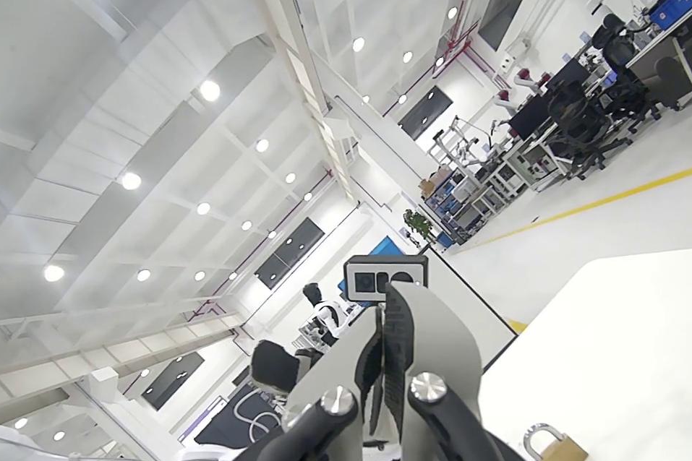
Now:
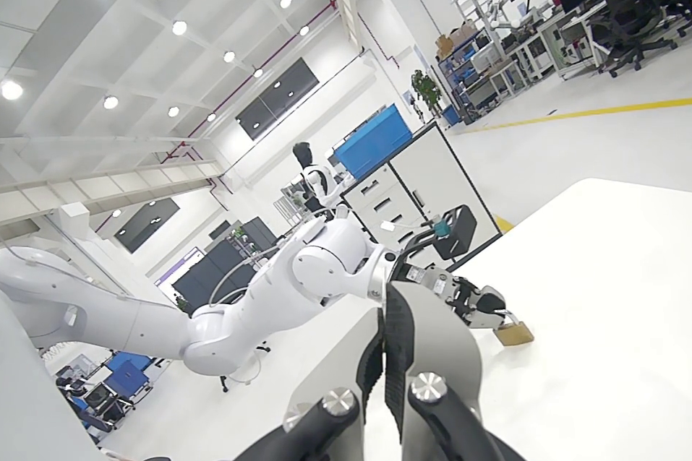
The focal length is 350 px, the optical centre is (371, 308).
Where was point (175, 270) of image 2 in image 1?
[198, 423]
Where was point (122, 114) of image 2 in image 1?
[154, 284]
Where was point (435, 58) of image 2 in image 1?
[421, 197]
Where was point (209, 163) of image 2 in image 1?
[231, 315]
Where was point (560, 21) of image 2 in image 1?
[520, 148]
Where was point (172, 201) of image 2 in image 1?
[197, 355]
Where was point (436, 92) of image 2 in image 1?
[427, 223]
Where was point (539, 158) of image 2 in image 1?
[537, 260]
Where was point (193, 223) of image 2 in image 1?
[217, 373]
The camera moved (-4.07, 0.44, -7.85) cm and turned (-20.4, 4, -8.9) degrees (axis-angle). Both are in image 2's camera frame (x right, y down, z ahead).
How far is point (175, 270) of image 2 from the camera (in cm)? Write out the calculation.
In image 1: (198, 423)
Lens distortion: small
Without the rotation = (198, 423) rotated by (20.4, -4, 8.9) degrees = (167, 267)
Parallax in x = 167 - 175 = -8 px, too small to triangulate
Depth ≈ 625.6 cm
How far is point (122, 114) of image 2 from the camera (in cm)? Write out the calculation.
In image 1: (154, 284)
Lens distortion: too large to triangulate
Depth ≈ 479.3 cm
